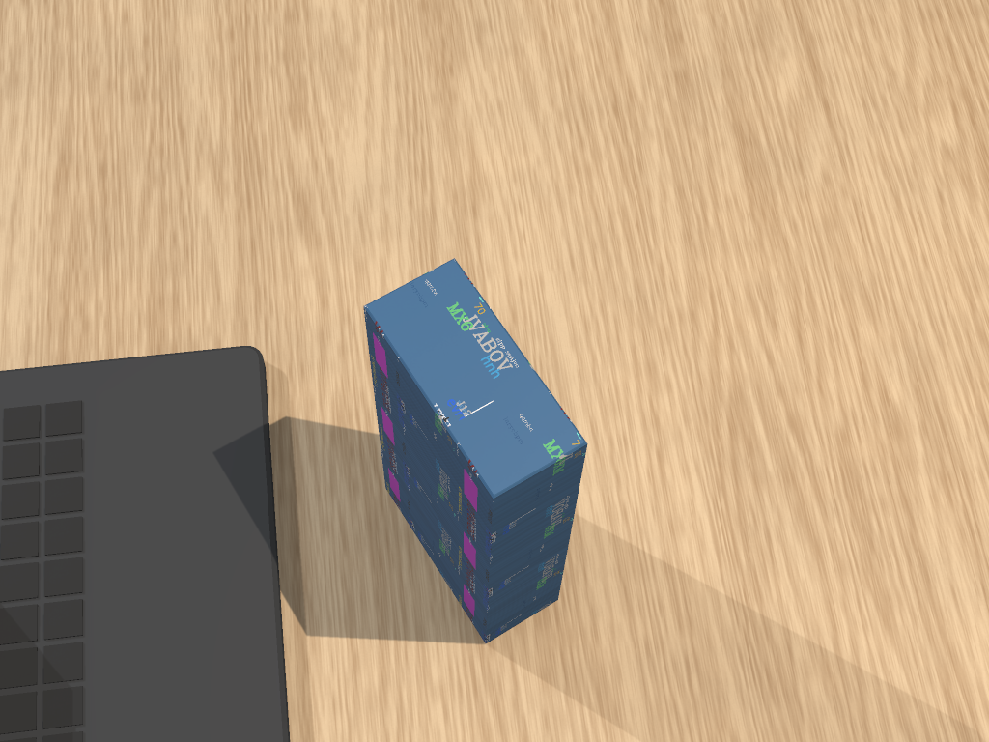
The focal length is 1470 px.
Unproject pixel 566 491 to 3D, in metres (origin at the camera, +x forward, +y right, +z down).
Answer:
(0.524, 0.026, 0.043)

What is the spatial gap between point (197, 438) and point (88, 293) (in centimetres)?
10.3

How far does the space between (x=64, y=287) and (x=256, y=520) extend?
6.39 inches

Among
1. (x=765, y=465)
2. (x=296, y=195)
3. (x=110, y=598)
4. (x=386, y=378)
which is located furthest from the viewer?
(x=296, y=195)

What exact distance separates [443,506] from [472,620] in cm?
8.9

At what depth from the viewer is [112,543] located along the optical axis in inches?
25.29

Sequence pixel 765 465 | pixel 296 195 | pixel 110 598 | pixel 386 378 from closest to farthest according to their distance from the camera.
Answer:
1. pixel 386 378
2. pixel 110 598
3. pixel 765 465
4. pixel 296 195

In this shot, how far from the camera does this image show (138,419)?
0.67m

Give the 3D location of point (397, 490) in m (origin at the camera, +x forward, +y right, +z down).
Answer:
(0.643, -0.043, 0.052)

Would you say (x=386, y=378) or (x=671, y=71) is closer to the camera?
(x=386, y=378)

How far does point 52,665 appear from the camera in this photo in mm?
617

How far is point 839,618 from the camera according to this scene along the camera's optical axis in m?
0.65

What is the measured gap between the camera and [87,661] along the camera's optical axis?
61.9 cm

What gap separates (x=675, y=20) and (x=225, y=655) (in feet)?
1.36

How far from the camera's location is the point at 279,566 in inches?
25.65

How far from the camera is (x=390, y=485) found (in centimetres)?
65.3

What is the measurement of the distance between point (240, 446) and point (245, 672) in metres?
0.10

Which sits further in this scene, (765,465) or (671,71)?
(671,71)

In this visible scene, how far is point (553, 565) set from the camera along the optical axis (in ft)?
1.96

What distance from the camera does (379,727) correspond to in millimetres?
620

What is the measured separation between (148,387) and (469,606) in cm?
18.3

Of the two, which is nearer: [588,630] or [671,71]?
[588,630]

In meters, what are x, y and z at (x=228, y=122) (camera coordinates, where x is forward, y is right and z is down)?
(0.759, -0.138, -0.129)
